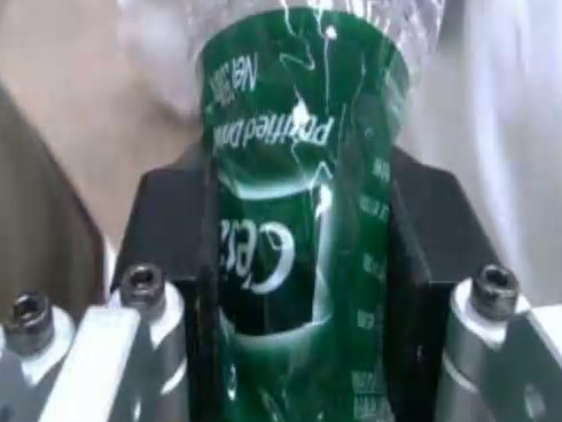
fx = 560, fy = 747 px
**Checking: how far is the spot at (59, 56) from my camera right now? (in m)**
Close to 1.135 metres.

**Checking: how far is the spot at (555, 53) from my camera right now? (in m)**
Close to 0.356 metres.

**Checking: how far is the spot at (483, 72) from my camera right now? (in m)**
Close to 0.406 metres.

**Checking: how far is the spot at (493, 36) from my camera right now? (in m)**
Close to 0.394 metres.

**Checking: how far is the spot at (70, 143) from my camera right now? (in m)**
Close to 0.980 metres.

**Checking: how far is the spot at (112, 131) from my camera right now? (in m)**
Close to 1.006 metres.

